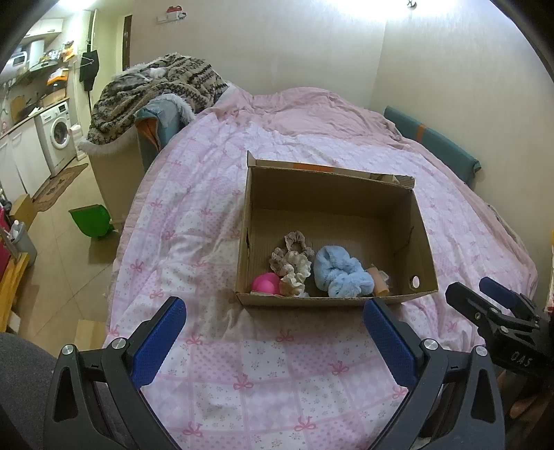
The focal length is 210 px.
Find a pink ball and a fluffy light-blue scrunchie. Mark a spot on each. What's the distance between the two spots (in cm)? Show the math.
Pink ball: at (265, 283), depth ≈ 29.1 cm
Fluffy light-blue scrunchie: at (341, 272), depth ≈ 29.7 cm
Gap in the image plane ≈ 11.1 cm
Depth gap = 29.7 - 29.1 = 0.6 cm
Straight-line distance = sqrt(gap in the image plane^2 + depth gap^2) = sqrt(11.1^2 + 0.6^2) = 11.1 cm
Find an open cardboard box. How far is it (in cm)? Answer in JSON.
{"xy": [421, 242], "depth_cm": 28.6}
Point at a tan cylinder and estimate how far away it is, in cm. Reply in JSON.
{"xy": [378, 282], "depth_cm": 29.3}
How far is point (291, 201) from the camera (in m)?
0.37
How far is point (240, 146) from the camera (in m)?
0.66
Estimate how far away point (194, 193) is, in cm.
44.4
